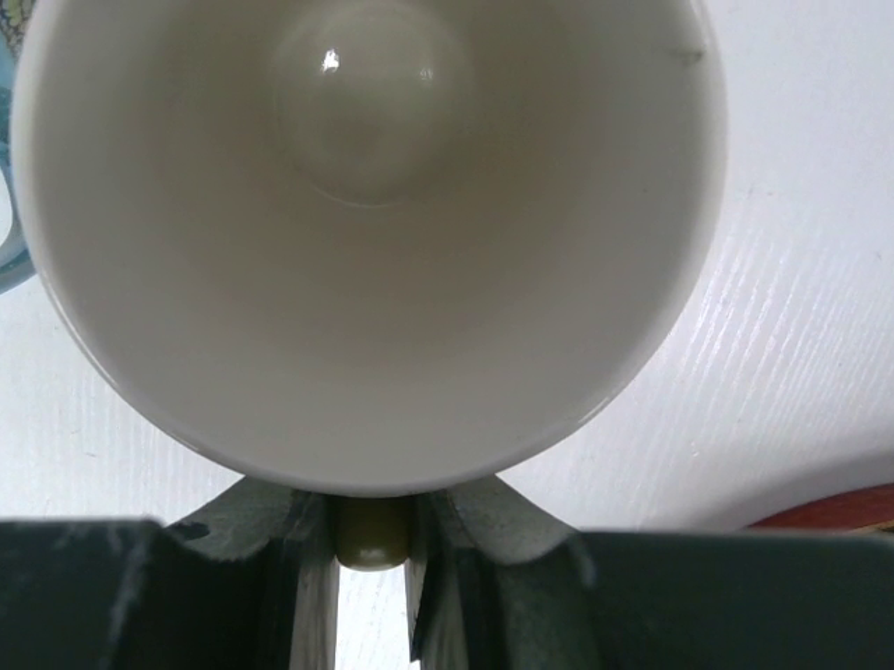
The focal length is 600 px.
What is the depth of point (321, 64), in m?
0.138
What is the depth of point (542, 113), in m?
0.098
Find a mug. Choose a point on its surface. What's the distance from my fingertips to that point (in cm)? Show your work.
Where the fingertips would meet: at (364, 407), depth ≈ 14.9 cm
Mug: at (366, 198), depth ≈ 14.6 cm
Forward = object depth − fingertip depth = 14.6 − 14.9 = -0.3 cm
Right of the fingertips ≈ 0.1 cm
Down from the fingertips ≈ -5.1 cm
Straight-line distance = √(forward² + right² + down²) = √((-0.3)² + 0.1² + (-5.1)²) = 5.1 cm
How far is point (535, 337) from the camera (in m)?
0.080
